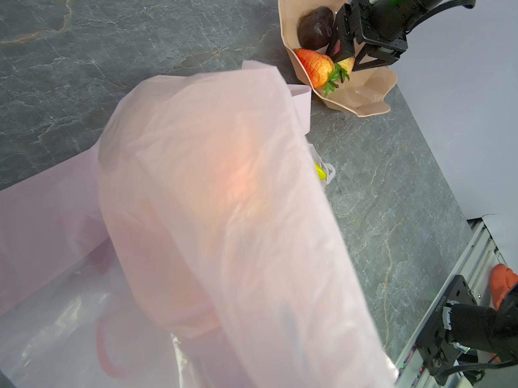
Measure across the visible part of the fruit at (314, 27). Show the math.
Actual size ≈ 5.9 cm
Opposite edges: (298, 25), (331, 29)
Apparent size = sqrt((331 - 298)^2 + (29 - 25)^2) = 33 px
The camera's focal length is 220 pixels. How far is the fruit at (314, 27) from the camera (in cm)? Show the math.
Distance = focal length * actual size / apparent size = 220 * 5.9 / 33 = 39.3 cm
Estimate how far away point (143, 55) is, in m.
0.272
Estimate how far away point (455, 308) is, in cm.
37.6
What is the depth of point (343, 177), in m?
0.376
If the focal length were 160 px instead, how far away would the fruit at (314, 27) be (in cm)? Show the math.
Distance = focal length * actual size / apparent size = 160 * 5.9 / 33 = 28.6 cm
